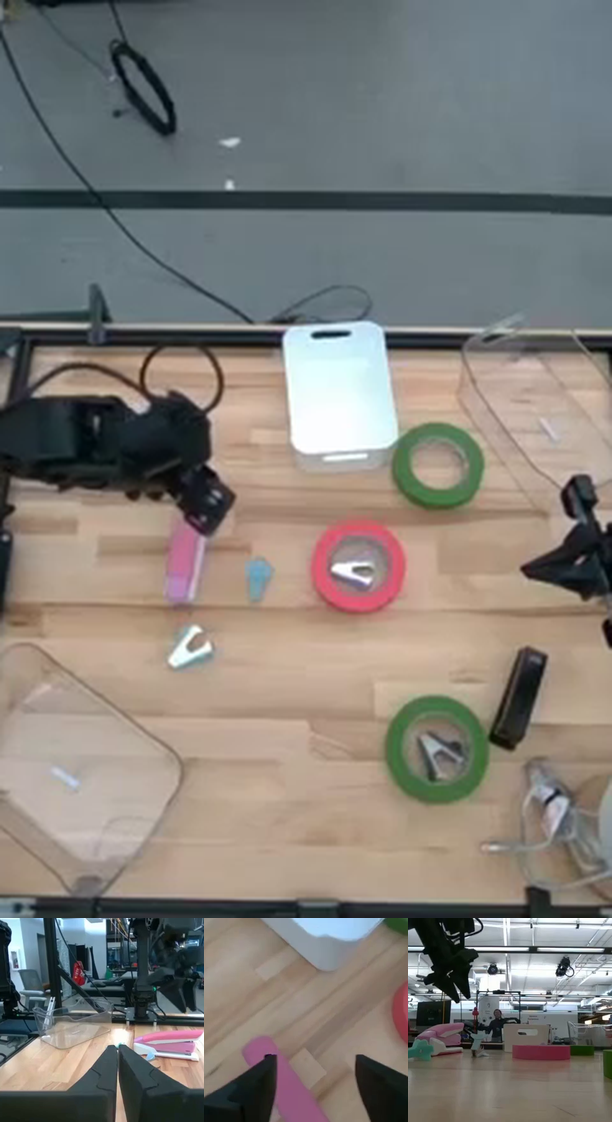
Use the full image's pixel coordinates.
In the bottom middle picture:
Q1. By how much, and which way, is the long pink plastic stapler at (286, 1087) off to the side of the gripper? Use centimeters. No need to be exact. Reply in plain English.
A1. With respect to the gripper tips, the lateral displacement of the long pink plastic stapler at (286, 1087) is 2 cm left.

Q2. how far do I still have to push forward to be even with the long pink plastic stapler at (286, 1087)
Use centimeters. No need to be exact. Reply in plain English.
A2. To be level with the long pink plastic stapler at (286, 1087), the gripper must still advance 5 cm.

